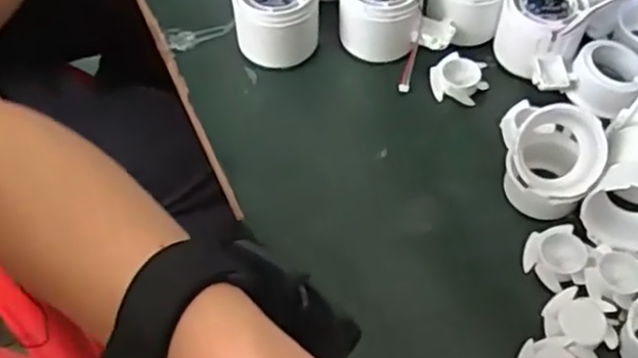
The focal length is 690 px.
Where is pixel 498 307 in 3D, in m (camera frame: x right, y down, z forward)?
(0.104, 0.075, 0.392)

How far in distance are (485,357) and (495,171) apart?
126 millimetres

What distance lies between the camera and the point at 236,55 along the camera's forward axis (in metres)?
0.519

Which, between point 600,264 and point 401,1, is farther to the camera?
point 401,1

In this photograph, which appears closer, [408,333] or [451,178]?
[408,333]

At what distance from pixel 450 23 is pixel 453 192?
134 millimetres

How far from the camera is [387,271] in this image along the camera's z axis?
0.409 m

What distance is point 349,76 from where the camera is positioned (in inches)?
20.26

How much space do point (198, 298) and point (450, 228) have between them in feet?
0.746

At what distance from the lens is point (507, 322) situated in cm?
38.6

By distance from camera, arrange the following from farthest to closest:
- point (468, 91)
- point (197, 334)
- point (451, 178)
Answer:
point (468, 91) → point (451, 178) → point (197, 334)

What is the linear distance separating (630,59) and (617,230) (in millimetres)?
130

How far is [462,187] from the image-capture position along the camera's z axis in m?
0.439

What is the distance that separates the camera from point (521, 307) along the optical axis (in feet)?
1.283

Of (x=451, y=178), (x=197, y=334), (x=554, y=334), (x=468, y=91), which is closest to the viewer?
(x=197, y=334)

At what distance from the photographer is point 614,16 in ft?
1.667

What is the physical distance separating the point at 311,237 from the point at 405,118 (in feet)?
0.386

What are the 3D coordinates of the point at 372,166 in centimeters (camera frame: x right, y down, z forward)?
(3.5, -0.8, 45.5)

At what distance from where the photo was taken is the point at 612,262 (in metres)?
0.400

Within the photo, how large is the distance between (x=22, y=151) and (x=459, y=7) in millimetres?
314

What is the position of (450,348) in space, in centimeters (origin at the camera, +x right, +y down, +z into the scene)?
(7.4, 9.6, 38.3)

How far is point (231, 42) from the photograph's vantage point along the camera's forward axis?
20.60 inches

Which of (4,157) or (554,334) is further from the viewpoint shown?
(554,334)
